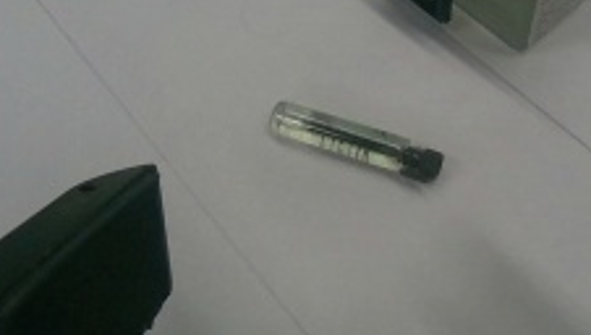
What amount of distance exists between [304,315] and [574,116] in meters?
0.095

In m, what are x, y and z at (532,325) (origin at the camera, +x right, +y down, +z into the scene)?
(0.060, 0.041, 0.138)

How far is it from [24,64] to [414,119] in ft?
0.457

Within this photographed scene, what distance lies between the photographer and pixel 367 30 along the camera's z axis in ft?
0.609

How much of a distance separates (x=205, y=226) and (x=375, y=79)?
0.068 meters

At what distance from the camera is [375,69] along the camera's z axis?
17.9 cm

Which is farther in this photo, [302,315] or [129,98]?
[129,98]

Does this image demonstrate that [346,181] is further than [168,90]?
No

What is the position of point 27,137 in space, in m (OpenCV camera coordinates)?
(-0.086, -0.010, 0.203)

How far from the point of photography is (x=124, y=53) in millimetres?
207

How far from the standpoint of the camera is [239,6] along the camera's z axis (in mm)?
203

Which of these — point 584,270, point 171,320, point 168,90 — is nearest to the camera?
point 584,270

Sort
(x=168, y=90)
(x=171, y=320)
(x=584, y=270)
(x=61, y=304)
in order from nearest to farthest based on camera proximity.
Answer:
(x=61, y=304)
(x=584, y=270)
(x=171, y=320)
(x=168, y=90)

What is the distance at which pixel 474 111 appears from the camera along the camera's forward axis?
16.5 centimetres

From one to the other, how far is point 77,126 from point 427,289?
0.125 meters

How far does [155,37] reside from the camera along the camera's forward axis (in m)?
0.206

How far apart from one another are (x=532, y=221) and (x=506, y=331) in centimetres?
3.0

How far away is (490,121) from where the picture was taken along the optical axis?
0.162 meters

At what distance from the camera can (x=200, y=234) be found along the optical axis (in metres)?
0.173

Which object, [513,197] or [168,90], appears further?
[168,90]

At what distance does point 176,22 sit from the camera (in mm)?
207

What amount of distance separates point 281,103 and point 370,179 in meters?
0.036

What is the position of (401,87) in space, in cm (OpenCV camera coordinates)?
(3.3, -2.5, 17.4)
